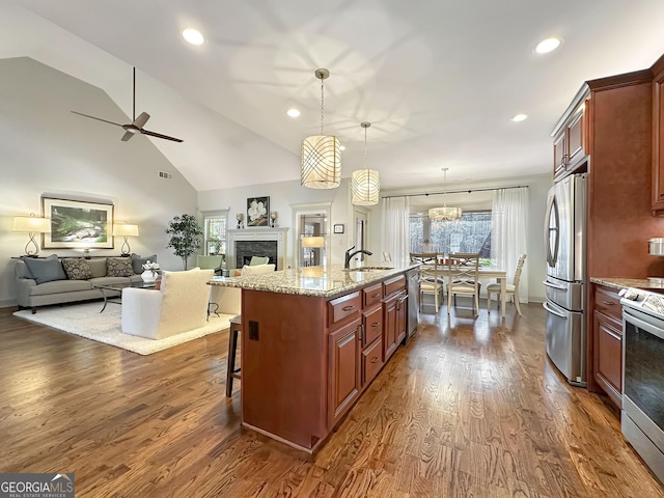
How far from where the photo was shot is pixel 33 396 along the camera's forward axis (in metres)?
2.11

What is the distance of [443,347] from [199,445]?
2602 millimetres

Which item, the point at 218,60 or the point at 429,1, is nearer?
the point at 429,1

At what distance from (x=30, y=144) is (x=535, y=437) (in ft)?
26.9

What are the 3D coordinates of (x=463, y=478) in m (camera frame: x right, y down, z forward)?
(0.64, 1.13, 1.40)

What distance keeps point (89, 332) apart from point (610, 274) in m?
5.48

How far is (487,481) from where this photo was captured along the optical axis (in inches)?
54.3

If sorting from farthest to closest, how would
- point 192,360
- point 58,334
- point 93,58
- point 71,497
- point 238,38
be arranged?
1. point 93,58
2. point 58,334
3. point 192,360
4. point 238,38
5. point 71,497

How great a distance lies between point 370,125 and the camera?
3.78 m

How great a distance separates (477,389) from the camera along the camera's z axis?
2295mm

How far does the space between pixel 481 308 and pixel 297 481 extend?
504cm

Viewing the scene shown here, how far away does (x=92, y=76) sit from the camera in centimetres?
524

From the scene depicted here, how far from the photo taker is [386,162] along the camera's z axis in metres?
5.20

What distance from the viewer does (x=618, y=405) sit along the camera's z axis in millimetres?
1875

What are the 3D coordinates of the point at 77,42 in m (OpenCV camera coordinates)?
(-3.68, -2.99, 4.12)

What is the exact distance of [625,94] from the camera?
2.17 m

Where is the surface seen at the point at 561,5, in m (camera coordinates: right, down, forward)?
(1.49, -1.57, 1.85)

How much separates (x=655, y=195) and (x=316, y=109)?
3.17 metres

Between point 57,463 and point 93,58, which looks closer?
point 57,463

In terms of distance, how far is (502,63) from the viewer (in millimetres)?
2471

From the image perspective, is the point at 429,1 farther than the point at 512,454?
Yes

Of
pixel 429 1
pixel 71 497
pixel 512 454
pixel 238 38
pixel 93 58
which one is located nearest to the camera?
pixel 71 497

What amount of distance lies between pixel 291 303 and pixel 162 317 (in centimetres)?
245
